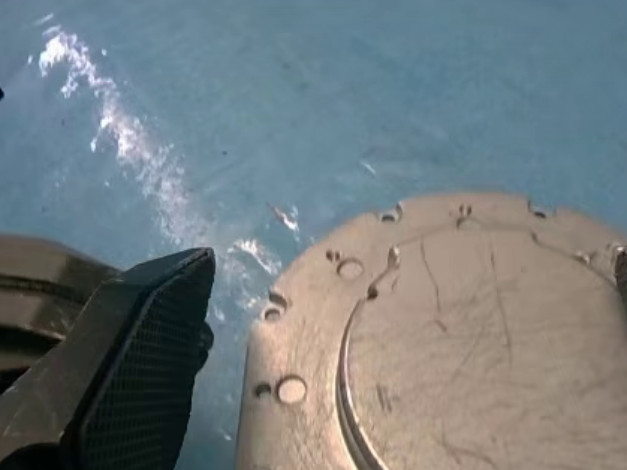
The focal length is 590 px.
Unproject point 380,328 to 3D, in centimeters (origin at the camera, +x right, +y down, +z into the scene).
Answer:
(1.1, 1.5, 9.8)

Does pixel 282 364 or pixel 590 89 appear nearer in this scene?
pixel 282 364

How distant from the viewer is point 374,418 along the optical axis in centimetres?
8.8

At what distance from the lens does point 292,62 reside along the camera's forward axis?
0.256 metres

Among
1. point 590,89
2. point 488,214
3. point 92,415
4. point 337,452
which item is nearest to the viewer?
point 92,415

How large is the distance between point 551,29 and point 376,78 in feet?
0.233

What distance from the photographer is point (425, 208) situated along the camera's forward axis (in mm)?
122

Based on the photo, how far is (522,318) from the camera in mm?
96

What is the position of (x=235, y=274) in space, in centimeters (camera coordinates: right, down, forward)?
(-2.5, 1.2, 19.2)

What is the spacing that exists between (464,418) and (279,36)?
22.1 cm

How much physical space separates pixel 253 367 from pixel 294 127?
0.462ft

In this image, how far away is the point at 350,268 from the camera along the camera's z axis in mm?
113

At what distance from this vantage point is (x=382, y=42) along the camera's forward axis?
0.247 metres

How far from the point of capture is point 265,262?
0.628 ft

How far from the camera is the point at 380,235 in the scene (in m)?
0.118

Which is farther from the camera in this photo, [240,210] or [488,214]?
[240,210]

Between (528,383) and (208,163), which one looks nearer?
(528,383)

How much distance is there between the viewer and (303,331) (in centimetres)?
10.5

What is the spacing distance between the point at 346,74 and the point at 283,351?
163 mm

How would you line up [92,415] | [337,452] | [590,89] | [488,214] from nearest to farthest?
[92,415] → [337,452] → [488,214] → [590,89]

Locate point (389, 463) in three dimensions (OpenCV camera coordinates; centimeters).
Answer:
(1.1, 3.2, 8.4)

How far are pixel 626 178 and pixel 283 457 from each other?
140 millimetres

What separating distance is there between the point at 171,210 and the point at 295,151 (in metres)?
0.050
